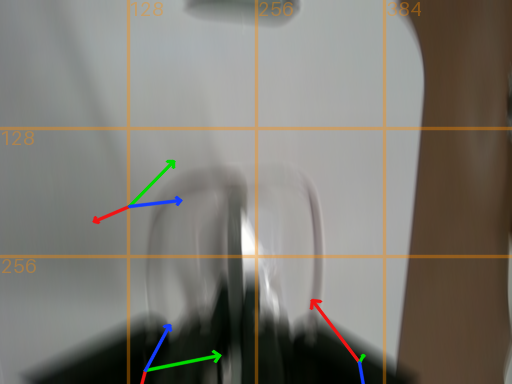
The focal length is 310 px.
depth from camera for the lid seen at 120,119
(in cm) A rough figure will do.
About 14cm.
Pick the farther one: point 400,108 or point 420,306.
Point 420,306.
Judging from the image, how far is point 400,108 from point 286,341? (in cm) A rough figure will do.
About 16cm.
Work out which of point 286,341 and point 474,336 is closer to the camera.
Point 286,341.
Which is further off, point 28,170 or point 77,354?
Point 28,170.
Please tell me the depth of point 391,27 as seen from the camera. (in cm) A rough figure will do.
About 18cm.
